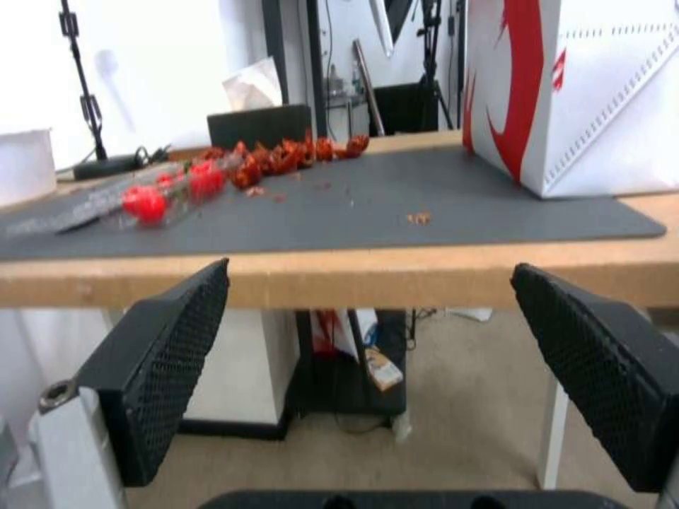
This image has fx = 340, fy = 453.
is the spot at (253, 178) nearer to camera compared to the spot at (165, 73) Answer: yes
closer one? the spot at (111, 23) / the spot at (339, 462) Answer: spot at (111, 23)
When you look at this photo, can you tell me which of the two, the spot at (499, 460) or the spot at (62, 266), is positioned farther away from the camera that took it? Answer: spot at (499, 460)
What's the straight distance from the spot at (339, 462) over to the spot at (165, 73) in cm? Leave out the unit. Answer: 98.5
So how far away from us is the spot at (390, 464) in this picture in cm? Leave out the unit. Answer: 107.5
